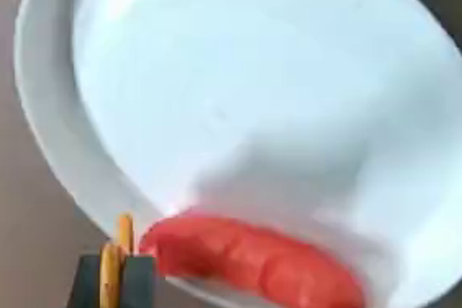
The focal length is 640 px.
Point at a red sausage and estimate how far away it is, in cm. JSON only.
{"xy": [253, 258], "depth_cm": 24.7}
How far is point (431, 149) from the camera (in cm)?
20.6
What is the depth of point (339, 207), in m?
0.240
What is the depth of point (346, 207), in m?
0.238
